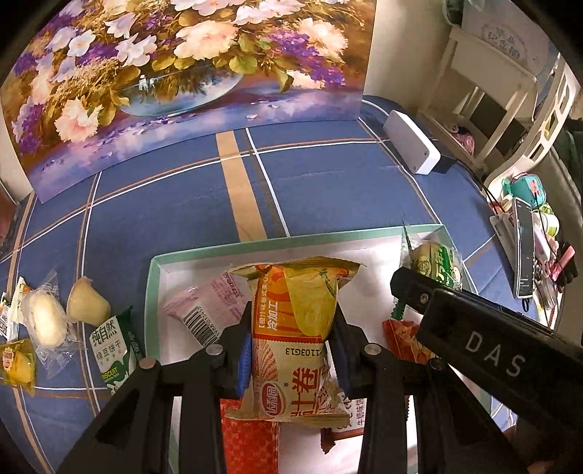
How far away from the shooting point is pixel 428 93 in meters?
0.374

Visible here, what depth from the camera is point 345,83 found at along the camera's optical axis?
26.7 centimetres

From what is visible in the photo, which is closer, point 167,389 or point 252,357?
point 167,389

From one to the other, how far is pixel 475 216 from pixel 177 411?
450 mm

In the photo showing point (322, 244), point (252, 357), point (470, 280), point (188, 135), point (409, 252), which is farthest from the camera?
point (188, 135)

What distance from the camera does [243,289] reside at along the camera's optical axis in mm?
148

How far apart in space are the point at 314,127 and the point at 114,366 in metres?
0.377

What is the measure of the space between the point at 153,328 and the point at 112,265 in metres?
0.097

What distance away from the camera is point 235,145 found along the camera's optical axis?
10.45 inches

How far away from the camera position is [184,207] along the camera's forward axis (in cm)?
21.5

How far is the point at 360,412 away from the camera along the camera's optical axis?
4.81 inches

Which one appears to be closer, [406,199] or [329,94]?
[406,199]

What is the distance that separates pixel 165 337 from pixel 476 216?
43.8cm

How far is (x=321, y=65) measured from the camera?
0.235m

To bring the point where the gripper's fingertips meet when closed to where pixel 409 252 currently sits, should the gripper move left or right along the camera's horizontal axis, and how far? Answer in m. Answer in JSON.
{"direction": "right", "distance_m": 0.076}

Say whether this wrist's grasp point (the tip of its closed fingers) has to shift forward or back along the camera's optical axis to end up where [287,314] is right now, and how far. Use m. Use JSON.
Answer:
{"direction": "back", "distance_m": 0.043}

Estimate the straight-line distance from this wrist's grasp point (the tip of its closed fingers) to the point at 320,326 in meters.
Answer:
0.044

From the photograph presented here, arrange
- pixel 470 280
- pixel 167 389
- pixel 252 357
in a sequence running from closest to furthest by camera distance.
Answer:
1. pixel 167 389
2. pixel 252 357
3. pixel 470 280

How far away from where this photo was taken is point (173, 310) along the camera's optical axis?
14.2 cm

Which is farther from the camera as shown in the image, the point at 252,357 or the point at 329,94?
the point at 329,94

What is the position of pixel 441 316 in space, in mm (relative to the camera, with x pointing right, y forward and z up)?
(48, 57, -21)

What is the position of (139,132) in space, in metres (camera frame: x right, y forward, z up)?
(-0.206, 0.221, 0.161)

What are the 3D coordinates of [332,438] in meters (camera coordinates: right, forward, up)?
(0.029, 0.113, -0.130)

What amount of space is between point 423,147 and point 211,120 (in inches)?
11.69

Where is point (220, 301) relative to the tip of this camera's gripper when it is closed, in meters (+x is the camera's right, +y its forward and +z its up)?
(-0.046, 0.009, 0.001)

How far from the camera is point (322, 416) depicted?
0.271 ft

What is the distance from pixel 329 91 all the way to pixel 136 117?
0.279m
